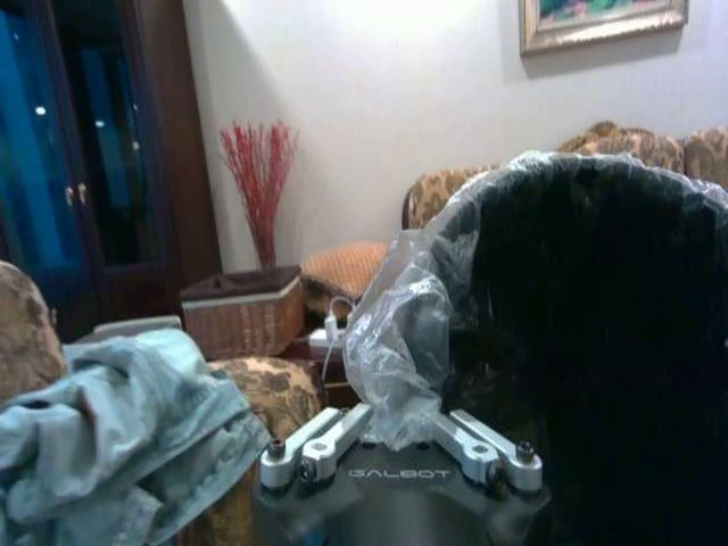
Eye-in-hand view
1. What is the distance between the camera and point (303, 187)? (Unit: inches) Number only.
81.2
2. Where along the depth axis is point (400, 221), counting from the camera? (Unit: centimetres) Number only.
204.1
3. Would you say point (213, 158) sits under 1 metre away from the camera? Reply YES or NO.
NO.
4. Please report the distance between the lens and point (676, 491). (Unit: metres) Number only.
0.199
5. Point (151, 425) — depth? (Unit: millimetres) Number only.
611
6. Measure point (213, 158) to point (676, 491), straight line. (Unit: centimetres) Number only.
223.7
